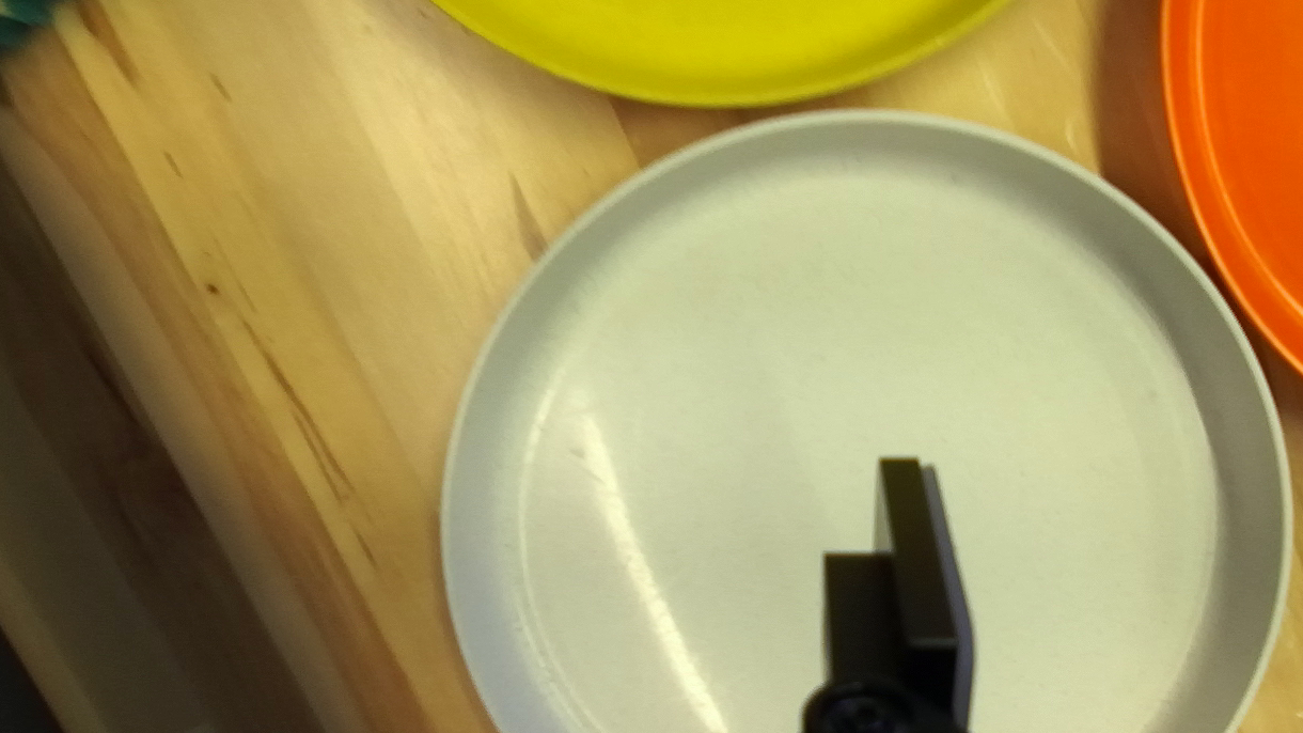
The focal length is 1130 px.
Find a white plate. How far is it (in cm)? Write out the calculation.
Location: (725, 399)
Edges: (441, 536), (1265, 381)
Span in the image = sqrt((1265 - 441)**2 + (536 - 381)**2) = 838 px
Physical span ~ 24.5 cm
Distance from the camera = focal length * physical span / span in the image = 1130 * 24.5 / 838 = 33.0 cm
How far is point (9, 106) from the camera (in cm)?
33.7
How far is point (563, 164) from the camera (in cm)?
33.5
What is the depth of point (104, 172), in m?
0.341
